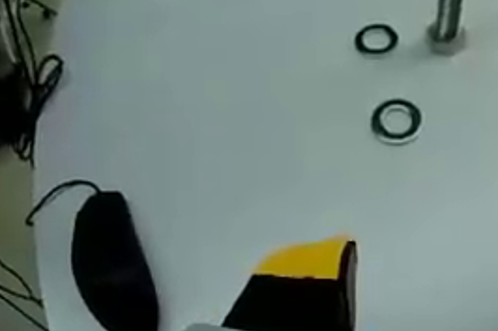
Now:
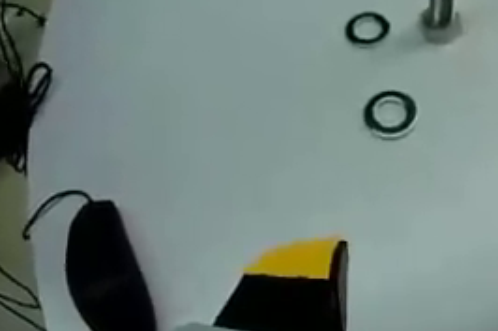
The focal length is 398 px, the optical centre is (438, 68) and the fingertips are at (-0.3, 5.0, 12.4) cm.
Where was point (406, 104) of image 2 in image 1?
[411, 113]
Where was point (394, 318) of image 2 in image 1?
[396, 314]
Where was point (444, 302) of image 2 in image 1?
[444, 300]
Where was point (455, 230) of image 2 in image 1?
[456, 233]
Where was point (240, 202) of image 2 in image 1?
[248, 200]
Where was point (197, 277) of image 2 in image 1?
[203, 269]
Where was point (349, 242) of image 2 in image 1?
[357, 242]
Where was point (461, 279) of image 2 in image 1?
[460, 279]
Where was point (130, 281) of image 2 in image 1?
[136, 273]
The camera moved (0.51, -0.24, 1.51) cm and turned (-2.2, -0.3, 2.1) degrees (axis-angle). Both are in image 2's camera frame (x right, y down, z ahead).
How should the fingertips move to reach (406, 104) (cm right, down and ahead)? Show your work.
Match in image 1: (411, 113)
Lens distortion: small
Without the rotation = (411, 113) rotated by (2.2, 0.3, -2.1) degrees = (415, 98)
Parallax in x = 415 - 406 = 9 px, too small to triangulate
Depth by eye ≈ 27.3 cm
Right of the camera = (x - centre x) × depth / focal length = (406 - 438) × 27.3 / 398 = -2.2 cm
Down from the camera = (y - centre y) × depth / focal length = (104 - 68) × 27.3 / 398 = 2.5 cm
From the fingertips = (right, down, depth) - fingertips = (-2.2, 2.5, 27.3) - (-0.3, 5.0, 12.4) = (-1.9, -2.5, 14.9) cm
Would closing now pinch that exact spot? no
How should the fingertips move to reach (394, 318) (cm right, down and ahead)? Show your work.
Match in image 1: (396, 314)
Lens distortion: significant, but it mostly cancels in the depth
Without the rotation = (396, 314) rotated by (2.2, 0.3, -2.1) degrees = (408, 295)
Parallax in y = 295 - 318 = -23 px
Pixels from centre = 295 - 68 = 227 px
Depth = (focal length × move down - pixels from centre × move ahead) / parallax = (398 × (-0.24) - 227 × 1.51) / (-23) = (-95.52 - 342.77) / (-23) = -438.29 / (-23) = 19.1 cm
Right of the camera ≈ -2.5 cm
Down from the camera ≈ 14.1 cm
From the fingertips = (right, down, depth) - fingertips = (-2.5, 14.1, 19.1) - (-0.3, 5.0, 12.4) = (-2.2, 9.1, 6.7) cm
Would closing now pinch that exact spot? no
